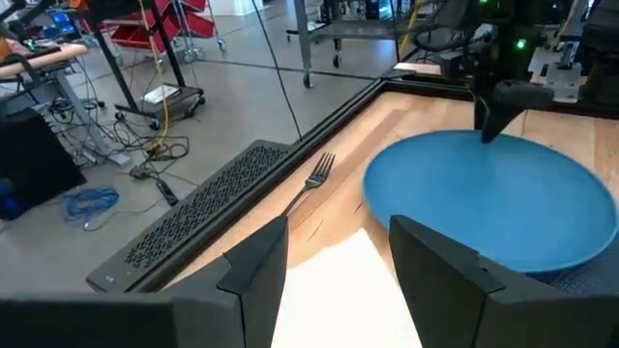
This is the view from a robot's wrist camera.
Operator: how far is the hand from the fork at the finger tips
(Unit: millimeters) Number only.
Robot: 350
